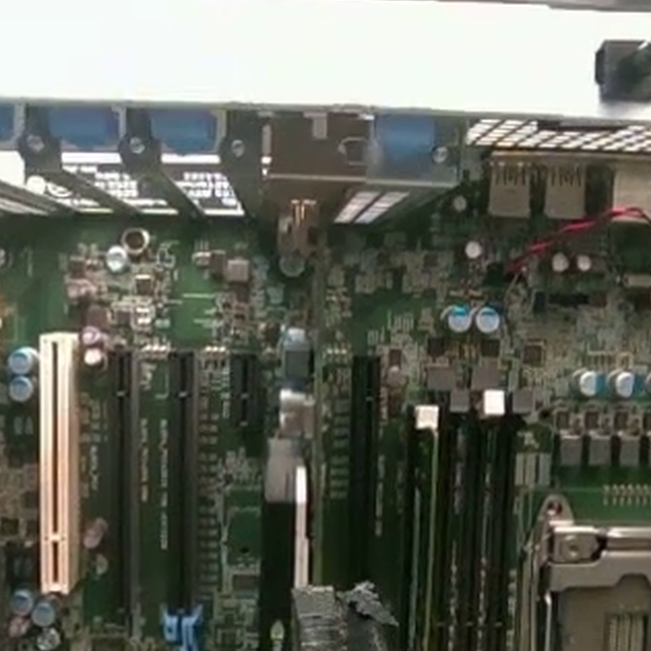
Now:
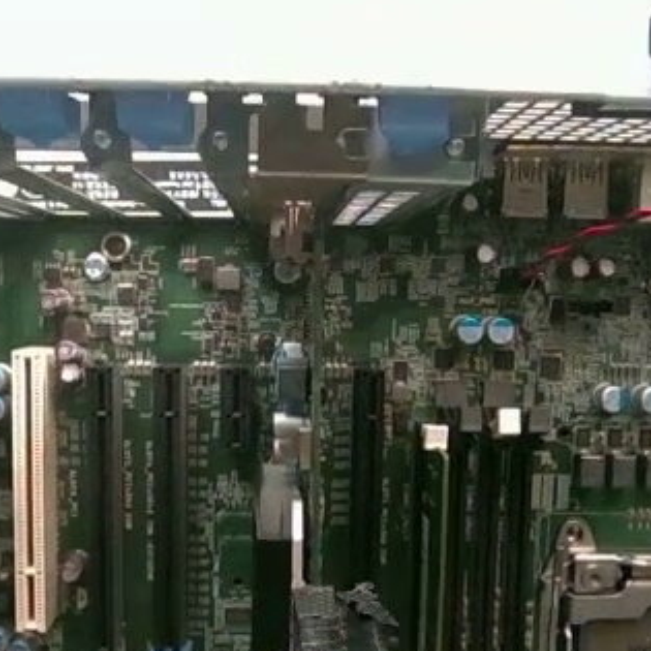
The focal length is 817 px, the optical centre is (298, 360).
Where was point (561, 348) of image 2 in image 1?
[542, 337]
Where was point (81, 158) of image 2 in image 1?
[118, 160]
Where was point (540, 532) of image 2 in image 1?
[523, 506]
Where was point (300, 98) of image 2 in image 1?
[307, 114]
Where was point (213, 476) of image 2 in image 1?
[223, 452]
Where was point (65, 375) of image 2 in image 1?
[88, 358]
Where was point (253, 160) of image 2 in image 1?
[265, 163]
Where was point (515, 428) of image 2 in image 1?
[499, 409]
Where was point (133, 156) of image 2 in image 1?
[162, 159]
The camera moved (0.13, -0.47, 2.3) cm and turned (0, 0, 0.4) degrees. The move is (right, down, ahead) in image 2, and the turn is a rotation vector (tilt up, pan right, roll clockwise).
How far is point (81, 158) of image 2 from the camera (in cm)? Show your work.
Same point in image 1: (118, 160)
Lens distortion: small
Without the rotation = (118, 160) rotated by (0, 0, -0.4) degrees = (117, 161)
Shift in x = 117 - 81 = 36 px
Pixels from centre = 117 - 298 = -181 px
Depth = (focal length * move right - pixels from centre * move ahead) / shift = (817 * 0.13 - (-181) * 2.3) / 36 = (106.21 - (-416.3)) / 36 = 522.51 / 36 = 14.5 cm
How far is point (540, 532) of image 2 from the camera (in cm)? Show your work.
Same point in image 1: (523, 506)
Lens distortion: small
Without the rotation = (523, 506) rotated by (0, 0, -0.4) degrees = (524, 504)
Shift in y = 504 - 532 = -28 px
Pixels from centre = 504 - 360 = 144 px
Depth = (focal length * move down - pixels from centre * move ahead) / shift = (817 * (-0.47) - 144 * 2.3) / (-28) = (-383.99 - 331.2) / (-28) = -715.19 / (-28) = 25.5 cm
